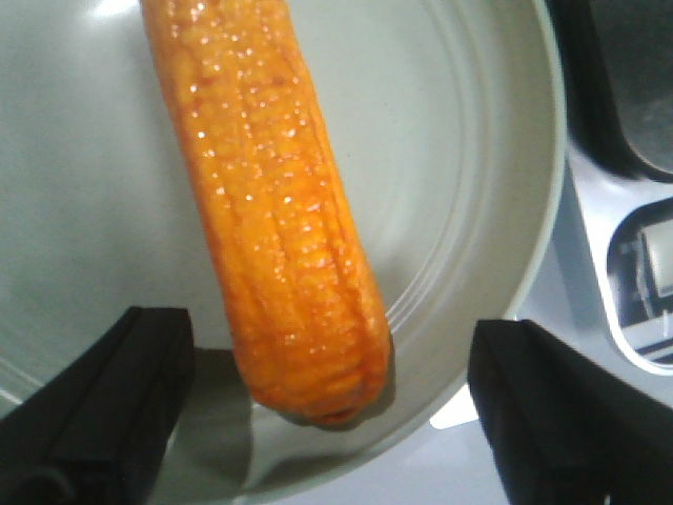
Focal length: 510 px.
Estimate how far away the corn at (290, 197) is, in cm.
11.7
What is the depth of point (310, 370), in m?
0.117
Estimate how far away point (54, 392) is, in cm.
8.0
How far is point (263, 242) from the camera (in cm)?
11.6
